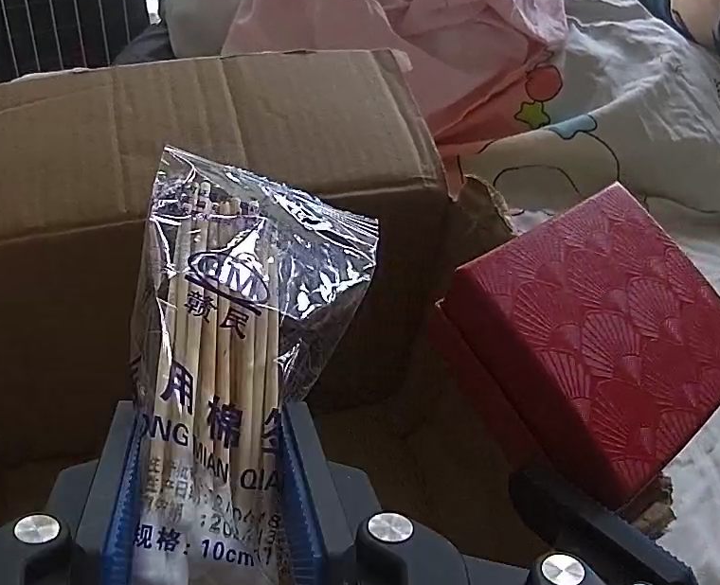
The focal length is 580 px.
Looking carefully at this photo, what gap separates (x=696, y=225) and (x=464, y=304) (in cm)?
57.2

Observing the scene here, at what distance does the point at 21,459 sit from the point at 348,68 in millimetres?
267

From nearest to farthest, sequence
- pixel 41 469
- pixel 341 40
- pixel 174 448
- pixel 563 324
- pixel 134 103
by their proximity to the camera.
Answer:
pixel 174 448 → pixel 563 324 → pixel 134 103 → pixel 41 469 → pixel 341 40

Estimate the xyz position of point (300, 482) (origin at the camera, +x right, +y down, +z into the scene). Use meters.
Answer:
(-0.009, 0.032, 0.095)

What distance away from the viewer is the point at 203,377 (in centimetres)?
10.7

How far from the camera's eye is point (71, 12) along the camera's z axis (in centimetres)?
70.7

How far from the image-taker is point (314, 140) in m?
0.234

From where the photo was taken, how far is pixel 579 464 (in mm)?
118

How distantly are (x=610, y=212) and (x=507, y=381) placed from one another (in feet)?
0.185

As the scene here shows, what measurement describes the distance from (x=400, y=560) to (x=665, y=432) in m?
0.075

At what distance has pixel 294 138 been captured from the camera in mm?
232

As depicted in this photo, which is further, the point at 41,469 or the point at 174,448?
the point at 41,469

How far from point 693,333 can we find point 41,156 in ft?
0.749

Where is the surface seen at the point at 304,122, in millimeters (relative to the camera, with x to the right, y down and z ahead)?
(-21, -71, 237)

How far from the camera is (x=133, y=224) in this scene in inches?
7.97

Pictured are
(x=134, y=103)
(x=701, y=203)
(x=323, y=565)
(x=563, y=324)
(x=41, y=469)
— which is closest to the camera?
(x=323, y=565)

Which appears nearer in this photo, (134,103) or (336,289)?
(336,289)

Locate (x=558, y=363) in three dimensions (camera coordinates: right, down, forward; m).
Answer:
(0.044, 0.015, 0.122)

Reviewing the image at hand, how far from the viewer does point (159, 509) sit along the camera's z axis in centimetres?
9.3

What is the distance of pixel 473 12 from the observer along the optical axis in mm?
507

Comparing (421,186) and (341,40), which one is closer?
(421,186)

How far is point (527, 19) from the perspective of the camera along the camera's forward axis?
52.3 centimetres
